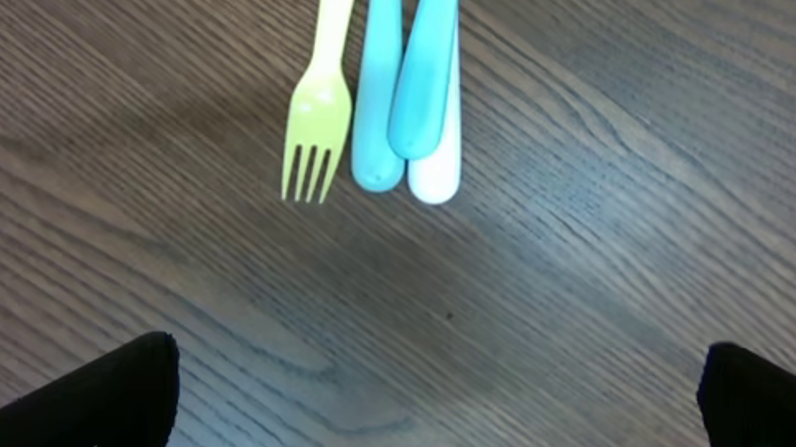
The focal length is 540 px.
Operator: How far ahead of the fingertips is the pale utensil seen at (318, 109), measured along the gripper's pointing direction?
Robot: 14.0 cm
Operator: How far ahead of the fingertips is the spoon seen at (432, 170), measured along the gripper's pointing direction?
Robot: 12.9 cm
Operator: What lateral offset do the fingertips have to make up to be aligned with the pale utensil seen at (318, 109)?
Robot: 5.1 cm left
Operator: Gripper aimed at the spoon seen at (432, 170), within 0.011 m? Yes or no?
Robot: no
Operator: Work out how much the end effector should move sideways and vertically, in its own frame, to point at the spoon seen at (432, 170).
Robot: 0.4 cm left, then 2.5 cm down
